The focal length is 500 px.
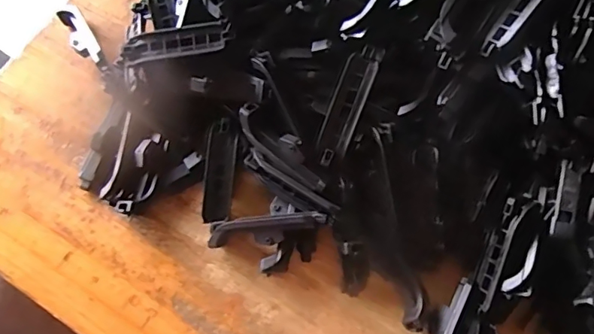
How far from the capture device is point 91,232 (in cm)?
32.6

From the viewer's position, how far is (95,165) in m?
0.332

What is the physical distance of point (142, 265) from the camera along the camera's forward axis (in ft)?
1.033

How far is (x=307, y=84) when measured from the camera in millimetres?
309

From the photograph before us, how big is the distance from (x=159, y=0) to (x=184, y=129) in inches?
3.68

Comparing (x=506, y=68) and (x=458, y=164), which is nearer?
(x=506, y=68)

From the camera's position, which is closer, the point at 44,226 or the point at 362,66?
the point at 362,66

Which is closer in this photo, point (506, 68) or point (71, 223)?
point (506, 68)

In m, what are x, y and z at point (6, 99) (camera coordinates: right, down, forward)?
(-0.210, -0.049, 0.361)

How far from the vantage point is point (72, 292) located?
312 mm

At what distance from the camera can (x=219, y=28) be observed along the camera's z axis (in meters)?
0.310

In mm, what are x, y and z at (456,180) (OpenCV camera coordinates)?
(96, 8, 299)

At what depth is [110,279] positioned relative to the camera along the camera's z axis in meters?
0.314

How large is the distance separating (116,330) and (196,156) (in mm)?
117

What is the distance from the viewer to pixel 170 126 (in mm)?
318

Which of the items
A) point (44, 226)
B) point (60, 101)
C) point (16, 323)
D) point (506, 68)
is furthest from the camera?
point (16, 323)

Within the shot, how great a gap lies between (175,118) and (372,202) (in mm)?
135

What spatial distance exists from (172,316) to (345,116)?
0.525 feet

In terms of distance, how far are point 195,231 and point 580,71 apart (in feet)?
0.777

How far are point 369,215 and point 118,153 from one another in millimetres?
164

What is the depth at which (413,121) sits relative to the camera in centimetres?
30.0

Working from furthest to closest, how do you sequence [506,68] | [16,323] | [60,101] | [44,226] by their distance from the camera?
[16,323] → [60,101] → [44,226] → [506,68]

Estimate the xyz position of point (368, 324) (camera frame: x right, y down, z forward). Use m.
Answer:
(0.043, 0.096, 0.304)
